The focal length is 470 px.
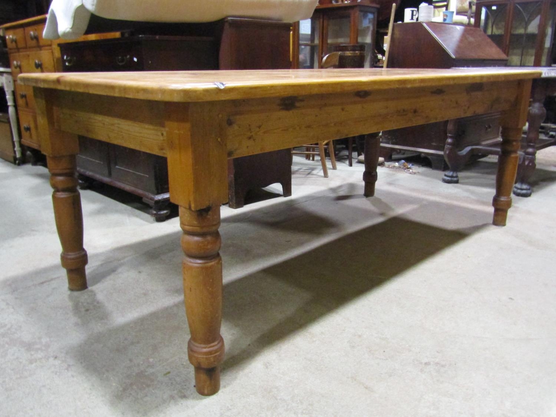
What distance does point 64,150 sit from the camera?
131cm

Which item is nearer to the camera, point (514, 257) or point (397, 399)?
point (397, 399)

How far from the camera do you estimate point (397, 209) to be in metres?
2.31

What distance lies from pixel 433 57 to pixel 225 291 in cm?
221

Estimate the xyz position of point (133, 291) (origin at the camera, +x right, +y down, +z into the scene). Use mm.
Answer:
(-456, 260, 1479)

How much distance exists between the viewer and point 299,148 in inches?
153

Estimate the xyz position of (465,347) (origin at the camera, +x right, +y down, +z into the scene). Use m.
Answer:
(0.48, 0.35, 1.20)

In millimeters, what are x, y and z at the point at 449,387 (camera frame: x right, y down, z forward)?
(383, 400, 1049)

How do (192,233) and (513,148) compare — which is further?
(513,148)

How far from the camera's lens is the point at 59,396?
101 cm

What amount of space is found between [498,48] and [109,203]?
110 inches

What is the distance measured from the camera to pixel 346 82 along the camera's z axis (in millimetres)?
1029

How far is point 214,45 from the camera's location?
212 cm

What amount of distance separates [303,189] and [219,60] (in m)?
0.90

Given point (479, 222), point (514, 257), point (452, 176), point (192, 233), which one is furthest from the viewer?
point (452, 176)

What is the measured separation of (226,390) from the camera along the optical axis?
3.41ft

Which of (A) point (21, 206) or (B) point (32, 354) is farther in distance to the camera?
(A) point (21, 206)

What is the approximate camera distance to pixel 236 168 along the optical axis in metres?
2.27

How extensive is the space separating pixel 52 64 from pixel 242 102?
2145 mm

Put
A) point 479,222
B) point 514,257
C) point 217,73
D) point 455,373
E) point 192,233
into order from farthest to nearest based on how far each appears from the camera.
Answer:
point 479,222
point 514,257
point 217,73
point 455,373
point 192,233

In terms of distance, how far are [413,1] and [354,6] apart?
1.15m

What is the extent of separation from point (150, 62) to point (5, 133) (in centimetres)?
195

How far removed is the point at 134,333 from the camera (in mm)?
1252
